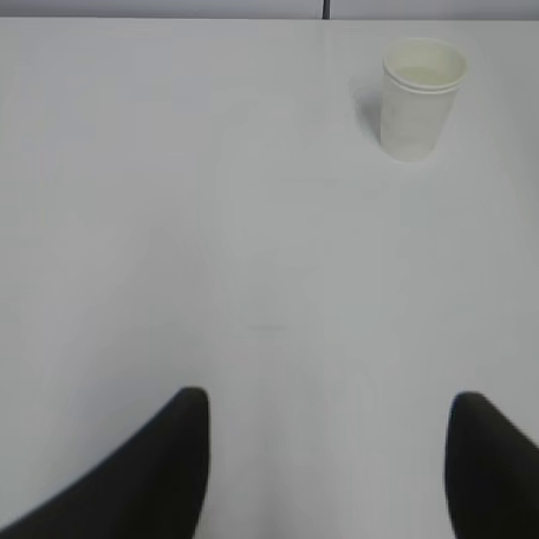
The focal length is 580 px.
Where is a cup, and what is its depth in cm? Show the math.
Pixel: (424, 70)
Opposite edges: (388, 152), (435, 39)
Apparent size = √((435 − 388)² + (152 − 39)²) = 122 px
Actual size ≈ 10.2 cm
Distance = focal length × actual size ÷ apparent size = 580 × 10.2 ÷ 122 = 48.5 cm
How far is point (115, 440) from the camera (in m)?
0.347
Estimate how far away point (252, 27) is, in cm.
65.9
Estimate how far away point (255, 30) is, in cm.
65.6
